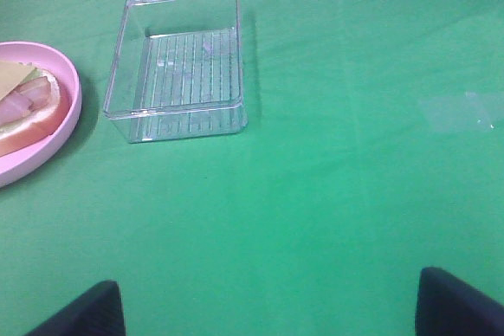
[INFO] the bread slice at <11, 138> approach-axis distance ahead of gripper (m): 0.328
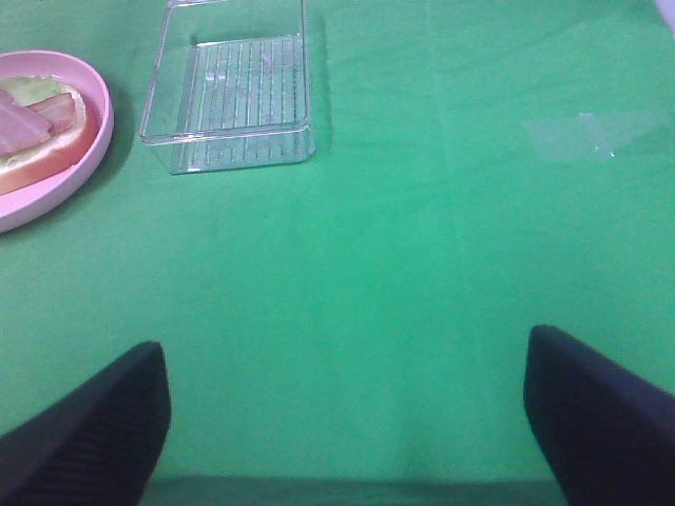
[INFO] the plate at <26, 202> approach-axis distance ahead of gripper (m): 0.284
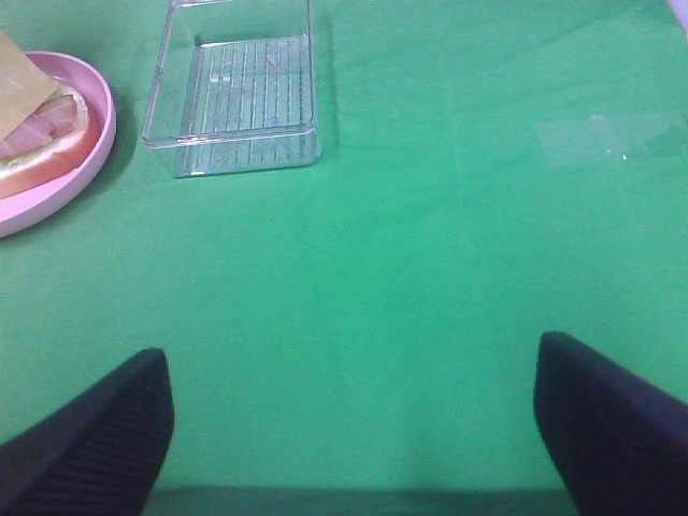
[INFO] the bread slice at <37, 167> approach-axis distance ahead of gripper (m): 0.330
